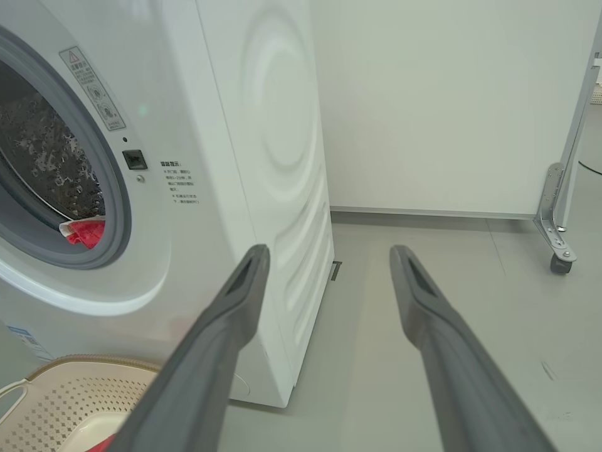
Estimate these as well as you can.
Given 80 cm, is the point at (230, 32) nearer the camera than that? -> Yes.
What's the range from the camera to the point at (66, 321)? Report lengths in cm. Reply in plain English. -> The camera is separated from the point at (66, 321) by 55.1 cm.
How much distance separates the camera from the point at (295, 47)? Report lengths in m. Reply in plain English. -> Along the camera's viewing axis, the point at (295, 47) is 0.541 m out.
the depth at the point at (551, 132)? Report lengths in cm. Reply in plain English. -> The point at (551, 132) appears at a camera distance of 76.8 cm.
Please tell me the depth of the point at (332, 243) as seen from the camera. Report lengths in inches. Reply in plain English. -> Seen from the camera, the point at (332, 243) lies at a depth of 35.7 in.
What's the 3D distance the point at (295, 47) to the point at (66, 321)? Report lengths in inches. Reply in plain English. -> The 3D distance between the point at (295, 47) and the point at (66, 321) comes to 24.8 in.
